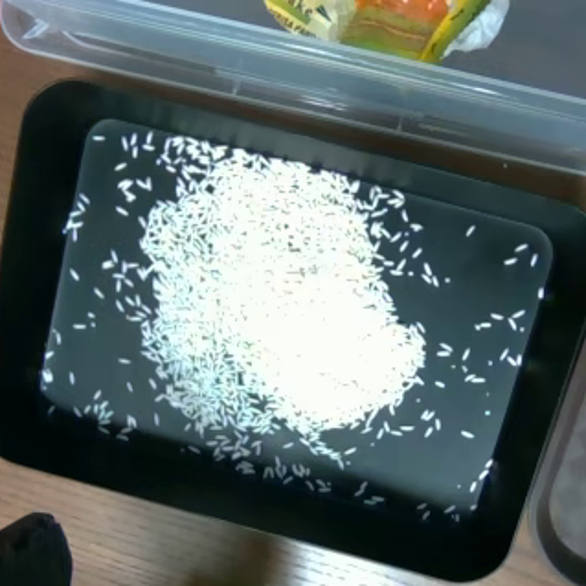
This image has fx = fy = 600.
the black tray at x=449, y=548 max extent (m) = 0.283
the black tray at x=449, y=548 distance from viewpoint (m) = 0.313
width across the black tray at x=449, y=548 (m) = 0.197
